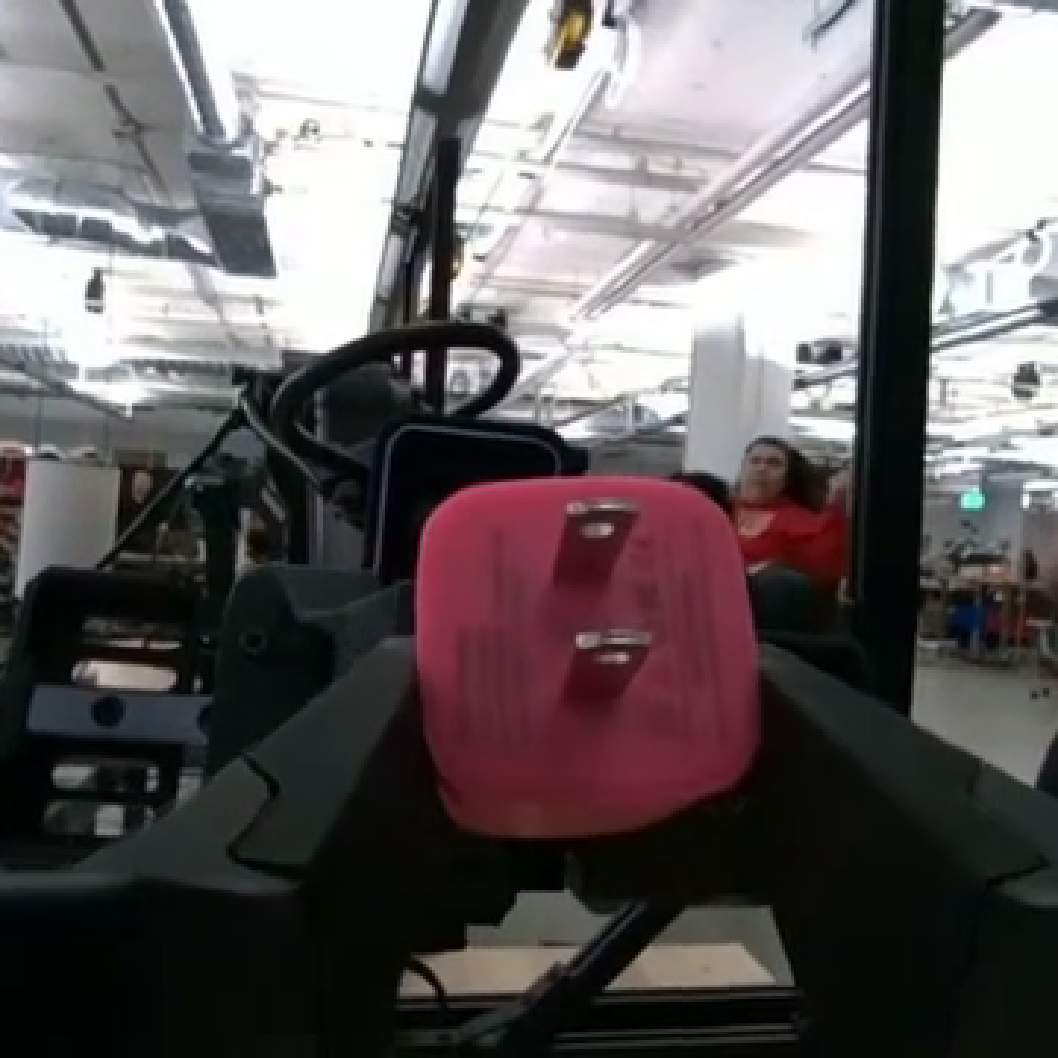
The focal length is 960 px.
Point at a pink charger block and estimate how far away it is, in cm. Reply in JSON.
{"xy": [589, 680], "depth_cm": 9.7}
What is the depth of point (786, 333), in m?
4.70
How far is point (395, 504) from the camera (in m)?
0.24
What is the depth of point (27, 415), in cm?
558.0
